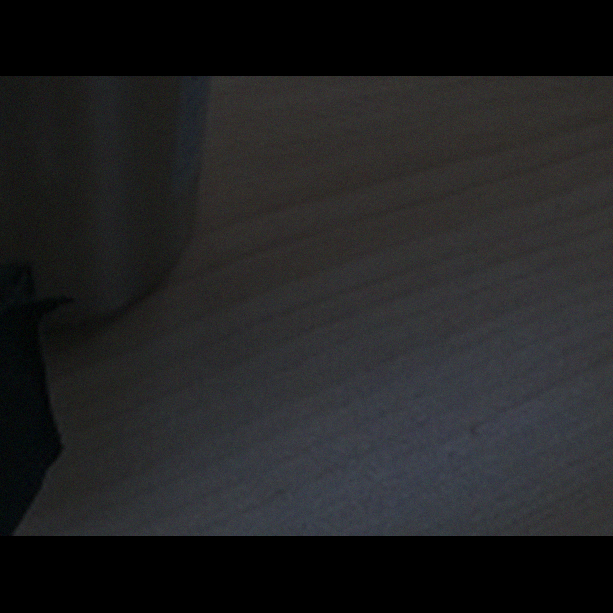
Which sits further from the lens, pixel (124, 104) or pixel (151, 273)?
pixel (151, 273)
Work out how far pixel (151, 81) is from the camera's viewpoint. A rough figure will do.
6in
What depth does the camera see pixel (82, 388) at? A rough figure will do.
7in
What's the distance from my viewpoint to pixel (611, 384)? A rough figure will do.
8in
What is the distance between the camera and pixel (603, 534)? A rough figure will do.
7in
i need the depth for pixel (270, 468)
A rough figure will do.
7in
